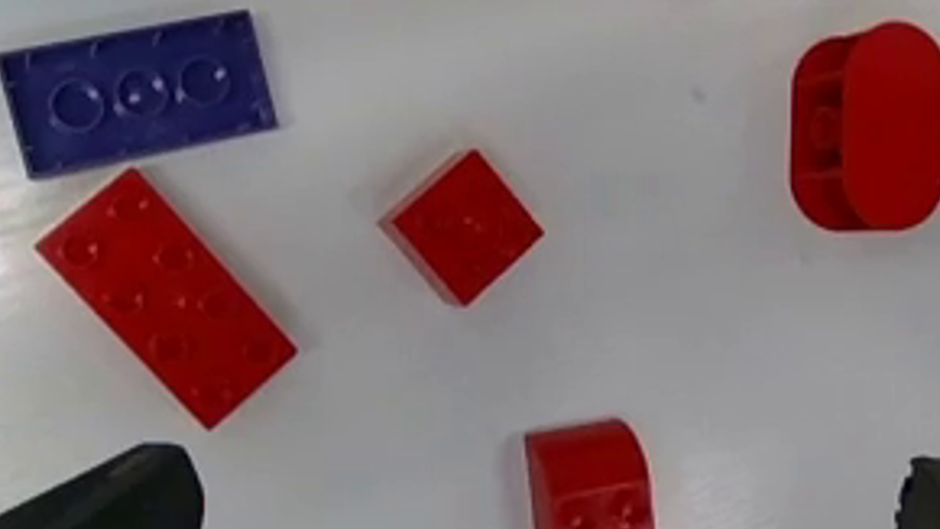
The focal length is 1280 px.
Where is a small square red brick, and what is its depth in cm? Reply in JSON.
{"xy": [468, 225], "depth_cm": 35.0}
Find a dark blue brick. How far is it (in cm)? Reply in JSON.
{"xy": [134, 89], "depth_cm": 32.6}
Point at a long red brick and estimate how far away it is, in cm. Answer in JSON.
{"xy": [166, 296], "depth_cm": 32.2}
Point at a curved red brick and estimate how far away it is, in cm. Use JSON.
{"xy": [591, 524], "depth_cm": 37.0}
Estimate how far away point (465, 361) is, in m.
0.372
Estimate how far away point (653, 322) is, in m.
0.394
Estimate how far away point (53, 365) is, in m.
0.330
